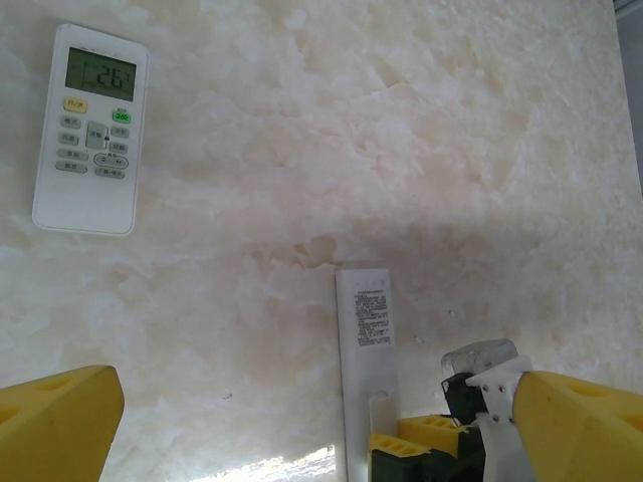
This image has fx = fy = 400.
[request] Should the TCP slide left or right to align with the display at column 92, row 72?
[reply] left
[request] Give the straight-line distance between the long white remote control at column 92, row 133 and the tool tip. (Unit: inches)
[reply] 8.9
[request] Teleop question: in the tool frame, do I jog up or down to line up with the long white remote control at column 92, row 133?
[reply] up
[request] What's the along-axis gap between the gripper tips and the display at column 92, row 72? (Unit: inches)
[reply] 7.8
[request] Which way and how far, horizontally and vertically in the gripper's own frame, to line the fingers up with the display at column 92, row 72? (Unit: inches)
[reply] left by 5.6; up by 2.4
